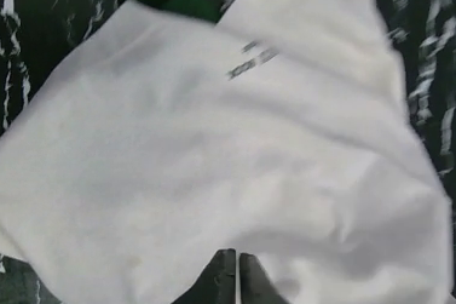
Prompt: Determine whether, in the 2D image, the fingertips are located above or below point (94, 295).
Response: above

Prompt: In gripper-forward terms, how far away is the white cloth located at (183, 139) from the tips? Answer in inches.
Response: ~6.3 inches

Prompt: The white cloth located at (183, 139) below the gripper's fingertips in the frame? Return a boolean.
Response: false

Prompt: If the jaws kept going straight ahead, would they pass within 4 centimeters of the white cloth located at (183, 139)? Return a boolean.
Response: false

